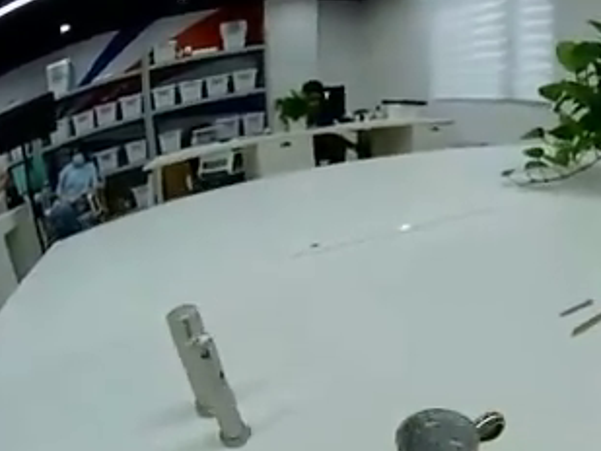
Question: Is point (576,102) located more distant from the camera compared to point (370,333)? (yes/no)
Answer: Yes.

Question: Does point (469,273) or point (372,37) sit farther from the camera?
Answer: Point (372,37).

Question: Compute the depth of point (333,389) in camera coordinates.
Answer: 0.23 m.

